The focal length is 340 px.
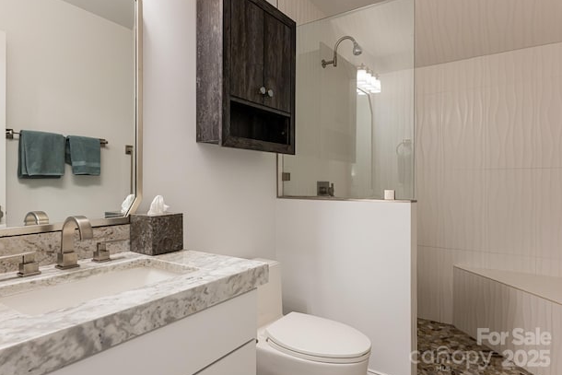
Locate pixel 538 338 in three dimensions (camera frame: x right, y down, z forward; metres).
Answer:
(1.60, 0.94, 2.13)

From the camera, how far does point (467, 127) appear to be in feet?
9.23

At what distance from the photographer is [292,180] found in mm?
2290

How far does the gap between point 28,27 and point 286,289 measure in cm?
187

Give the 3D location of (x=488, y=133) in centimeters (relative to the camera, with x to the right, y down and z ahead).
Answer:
(166, -43, 273)

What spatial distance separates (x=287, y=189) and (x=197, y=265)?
124 cm

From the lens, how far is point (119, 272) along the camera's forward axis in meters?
1.14

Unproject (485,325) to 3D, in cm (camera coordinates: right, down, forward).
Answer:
(149, 101, 251)

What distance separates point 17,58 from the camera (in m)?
1.02

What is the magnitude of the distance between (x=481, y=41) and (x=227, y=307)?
274 cm

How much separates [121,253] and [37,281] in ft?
1.13

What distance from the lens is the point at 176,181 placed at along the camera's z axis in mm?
1543

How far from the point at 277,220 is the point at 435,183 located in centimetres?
153

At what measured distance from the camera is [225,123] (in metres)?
1.54

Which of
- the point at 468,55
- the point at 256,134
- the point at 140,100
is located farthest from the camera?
the point at 468,55

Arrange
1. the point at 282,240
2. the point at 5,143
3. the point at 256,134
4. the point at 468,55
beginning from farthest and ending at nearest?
the point at 468,55
the point at 282,240
the point at 256,134
the point at 5,143

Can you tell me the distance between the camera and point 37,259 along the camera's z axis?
1051mm

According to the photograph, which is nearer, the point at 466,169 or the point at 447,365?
the point at 447,365

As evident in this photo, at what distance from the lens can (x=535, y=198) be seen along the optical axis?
257 cm

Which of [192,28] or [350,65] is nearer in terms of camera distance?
[192,28]

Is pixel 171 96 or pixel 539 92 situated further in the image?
pixel 539 92

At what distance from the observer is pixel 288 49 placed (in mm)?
1916

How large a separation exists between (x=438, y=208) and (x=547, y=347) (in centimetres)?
119
